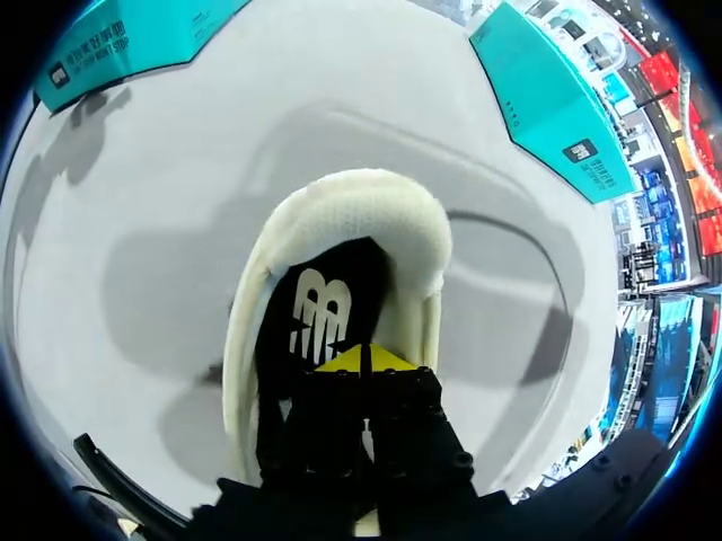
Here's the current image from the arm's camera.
the camera and point (502, 316) more than 10 cm apart?
A) No B) Yes
B)
Is the gap between the camera and point (568, 231) smaller than 50 cm?
A) No B) Yes
B)
Point (192, 197): less than 8.1 cm from camera?
A) No B) Yes
A)
How long would a straight line from point (490, 197) to point (502, 316) be?
A) 12.3 cm B) 8.3 cm
A)
Point (557, 173) or point (326, 150): which one is nearer the camera?
A) point (557, 173) B) point (326, 150)
B)
From this vantage point, how far off is point (490, 197)?
A) 47.7 cm B) 22.3 cm
B)
